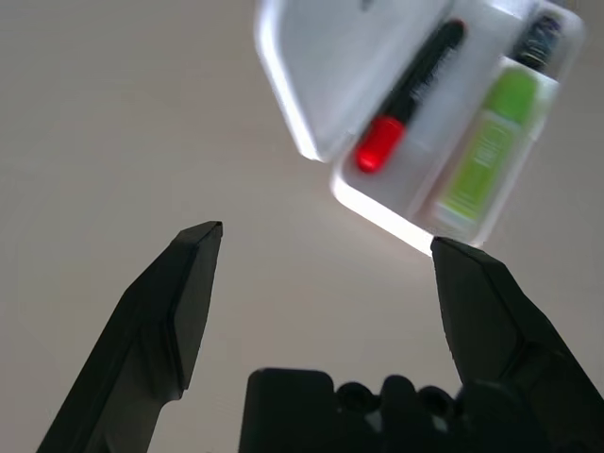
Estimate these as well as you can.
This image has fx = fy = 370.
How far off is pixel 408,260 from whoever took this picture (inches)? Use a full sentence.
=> Pixel 408,260 has a depth from the camera of 7.8in.
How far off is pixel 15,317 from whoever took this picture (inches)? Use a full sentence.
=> Pixel 15,317 has a depth from the camera of 7.2in.
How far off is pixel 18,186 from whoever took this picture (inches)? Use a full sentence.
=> Pixel 18,186 has a depth from the camera of 8.2in.
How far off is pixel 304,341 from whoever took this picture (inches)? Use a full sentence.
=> Pixel 304,341 has a depth from the camera of 7.1in.
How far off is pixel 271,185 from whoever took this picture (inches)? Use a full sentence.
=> Pixel 271,185 has a depth from the camera of 8.3in.
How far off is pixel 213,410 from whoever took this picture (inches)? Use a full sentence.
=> Pixel 213,410 has a depth from the camera of 6.7in.
